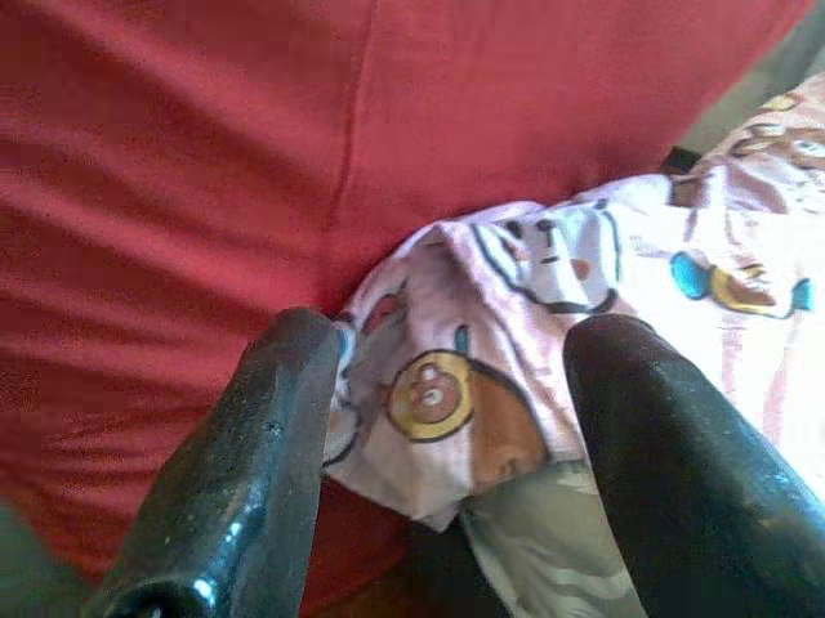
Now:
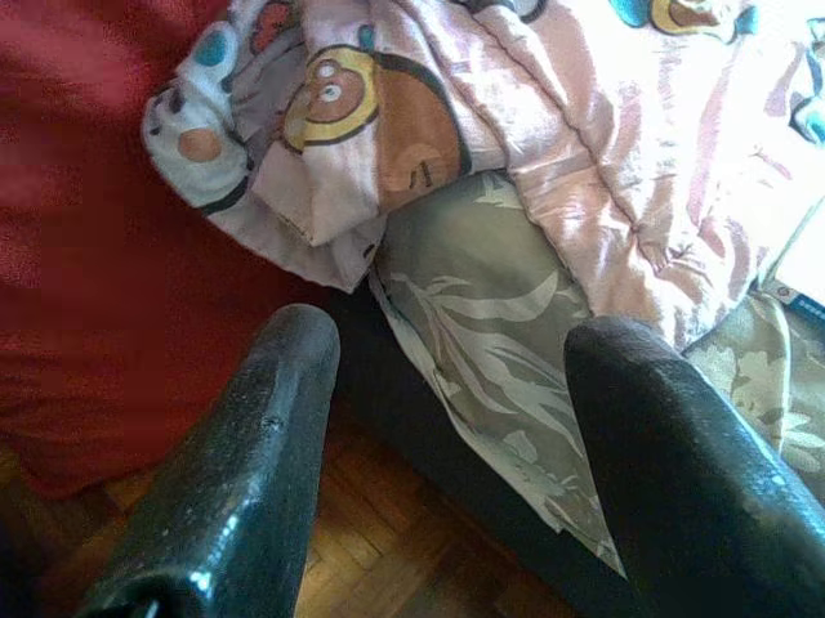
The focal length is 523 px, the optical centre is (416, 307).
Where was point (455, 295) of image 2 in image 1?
[537, 556]
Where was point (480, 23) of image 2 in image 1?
[559, 323]
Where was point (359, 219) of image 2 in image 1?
[454, 500]
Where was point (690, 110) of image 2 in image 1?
[753, 401]
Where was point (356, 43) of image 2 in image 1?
[454, 346]
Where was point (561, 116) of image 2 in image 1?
hidden
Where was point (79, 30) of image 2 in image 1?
[240, 352]
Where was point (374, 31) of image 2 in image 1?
[469, 337]
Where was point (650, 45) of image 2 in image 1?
[713, 320]
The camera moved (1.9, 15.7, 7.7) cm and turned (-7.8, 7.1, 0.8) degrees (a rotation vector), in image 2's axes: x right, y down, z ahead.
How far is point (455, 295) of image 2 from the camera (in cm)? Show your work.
Match in image 1: (537, 556)
Lens distortion: small
Without the rotation = (537, 556) rotated by (7.8, -7.1, -0.8) degrees = (468, 468)
Disparity in y = 468 - 295 = 173 px
Pixels from centre = 468 - 307 = 161 px
Depth = (focal length * move down - pixels from centre * move ahead) / disparity = (523 * 15.7 - 161 * 7.7) / 173 = (8211.1 - 1239.7) / 173 = 6971.4 / 173 = 40.3 cm
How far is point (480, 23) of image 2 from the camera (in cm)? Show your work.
Match in image 1: (559, 323)
Lens distortion: small
Without the rotation = (559, 323) rotated by (7.8, -7.1, -0.8) degrees = (491, 250)
Disparity in y = 250 - 23 = 227 px
Pixels from centre = 250 - 307 = -57 px
Depth = (focal length * move down - pixels from centre * move ahead) / disparity = (523 * 15.7 - (-57) * 7.7) / 227 = (8211.1 - (-438.9)) / 227 = 8650 / 227 = 38.1 cm
